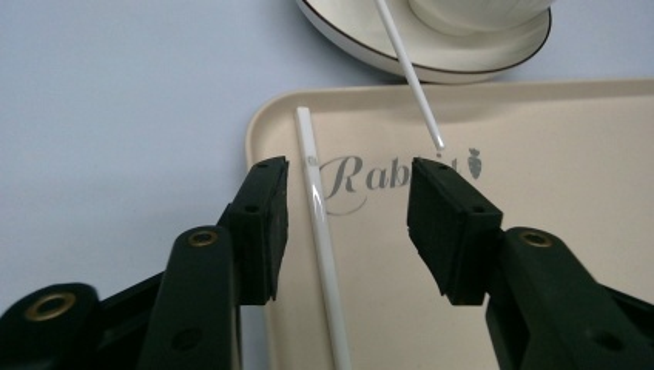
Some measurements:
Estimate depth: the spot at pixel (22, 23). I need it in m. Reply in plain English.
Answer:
Maybe 0.182 meters.
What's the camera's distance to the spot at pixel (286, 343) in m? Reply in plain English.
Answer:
Estimated at 0.129 meters.
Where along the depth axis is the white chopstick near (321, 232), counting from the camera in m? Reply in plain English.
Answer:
Approximately 0.154 meters.
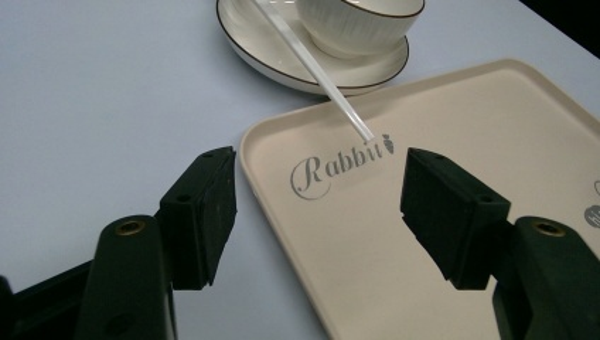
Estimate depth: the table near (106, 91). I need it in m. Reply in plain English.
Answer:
Maybe 0.224 meters.
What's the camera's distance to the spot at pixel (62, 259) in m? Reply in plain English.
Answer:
Estimated at 0.159 meters.
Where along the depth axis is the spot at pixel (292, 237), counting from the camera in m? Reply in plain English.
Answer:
Approximately 0.192 meters.
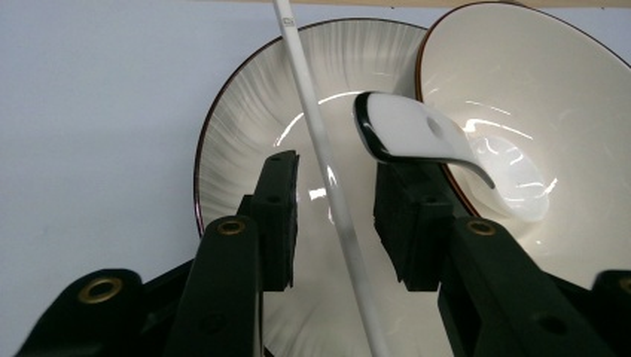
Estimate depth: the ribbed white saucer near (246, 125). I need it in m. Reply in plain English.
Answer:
Maybe 0.144 meters.
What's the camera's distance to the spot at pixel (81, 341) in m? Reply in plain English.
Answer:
Estimated at 0.049 meters.
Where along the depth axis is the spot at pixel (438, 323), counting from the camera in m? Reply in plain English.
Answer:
Approximately 0.135 meters.
